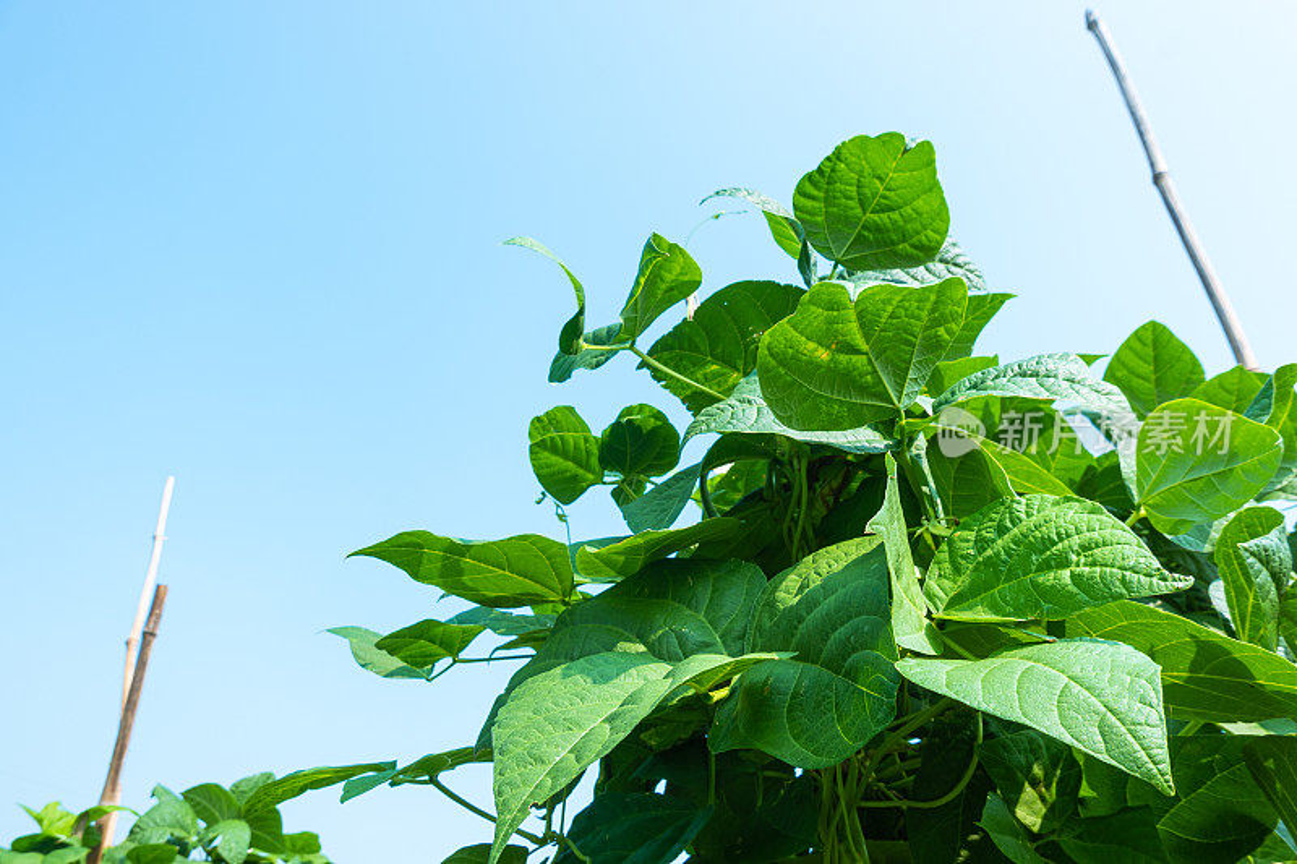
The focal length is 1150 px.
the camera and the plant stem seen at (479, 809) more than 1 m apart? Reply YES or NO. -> NO
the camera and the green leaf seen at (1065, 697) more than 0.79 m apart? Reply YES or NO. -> NO
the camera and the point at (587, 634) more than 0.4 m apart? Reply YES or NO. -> YES
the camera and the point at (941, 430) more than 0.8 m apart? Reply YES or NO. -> NO
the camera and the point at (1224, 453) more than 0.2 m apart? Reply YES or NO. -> YES
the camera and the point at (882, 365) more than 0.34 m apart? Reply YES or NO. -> YES
